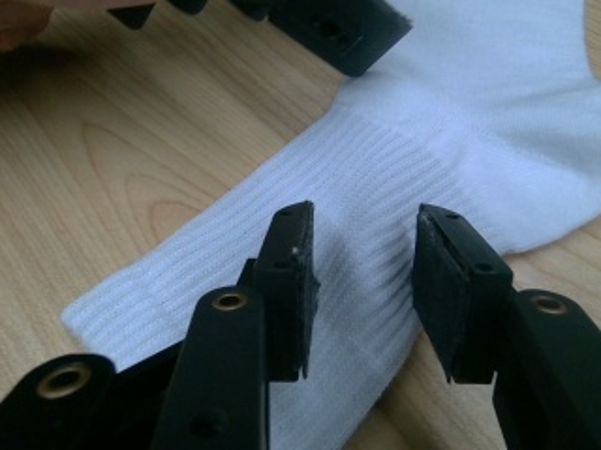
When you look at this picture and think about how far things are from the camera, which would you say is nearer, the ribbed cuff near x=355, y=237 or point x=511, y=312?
Point x=511, y=312.
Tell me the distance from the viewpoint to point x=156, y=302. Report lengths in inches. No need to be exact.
About 4 in.
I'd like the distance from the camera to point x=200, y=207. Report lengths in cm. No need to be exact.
About 13 cm.
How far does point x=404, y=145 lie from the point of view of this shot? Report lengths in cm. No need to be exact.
About 11 cm.
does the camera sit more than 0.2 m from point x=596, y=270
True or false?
False.
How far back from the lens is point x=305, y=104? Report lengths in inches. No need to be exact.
About 6 in.
